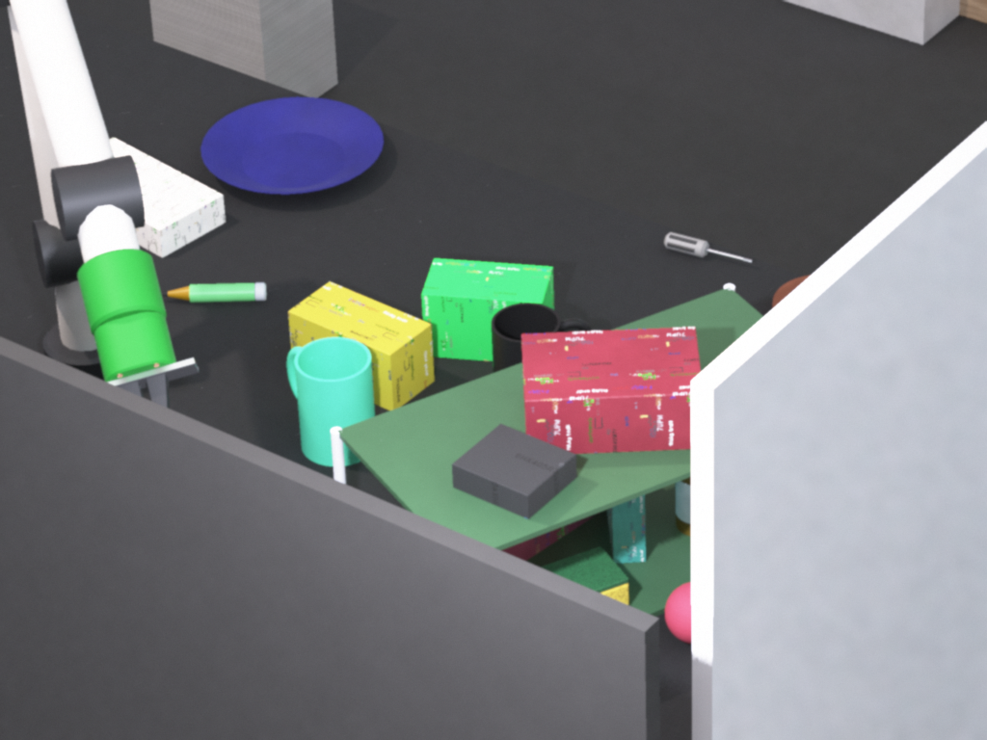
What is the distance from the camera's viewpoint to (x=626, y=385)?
10.636 ft

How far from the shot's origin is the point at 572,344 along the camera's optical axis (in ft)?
10.819

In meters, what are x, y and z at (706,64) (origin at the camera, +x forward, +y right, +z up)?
(5.862, 0.348, 0.499)

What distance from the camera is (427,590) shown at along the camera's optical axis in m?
2.943

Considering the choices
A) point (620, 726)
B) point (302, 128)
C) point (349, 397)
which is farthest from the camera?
point (302, 128)

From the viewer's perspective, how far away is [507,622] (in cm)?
290.1

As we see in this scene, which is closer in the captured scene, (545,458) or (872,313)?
(872,313)

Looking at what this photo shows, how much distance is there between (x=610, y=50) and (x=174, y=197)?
214.9cm

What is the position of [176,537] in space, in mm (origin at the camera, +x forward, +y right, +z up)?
(3119, -275, -145)

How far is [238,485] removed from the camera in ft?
9.933

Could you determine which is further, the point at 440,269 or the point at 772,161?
the point at 772,161

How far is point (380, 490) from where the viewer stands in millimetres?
3480

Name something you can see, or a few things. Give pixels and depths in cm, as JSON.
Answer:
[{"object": "mug", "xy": [331, 392], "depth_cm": 346.2}]

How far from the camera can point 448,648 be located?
296.5cm

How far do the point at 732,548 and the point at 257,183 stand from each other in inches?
46.81

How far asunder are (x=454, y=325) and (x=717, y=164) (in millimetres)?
2040

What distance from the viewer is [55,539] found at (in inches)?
127.28

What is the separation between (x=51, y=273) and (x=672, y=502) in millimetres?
658
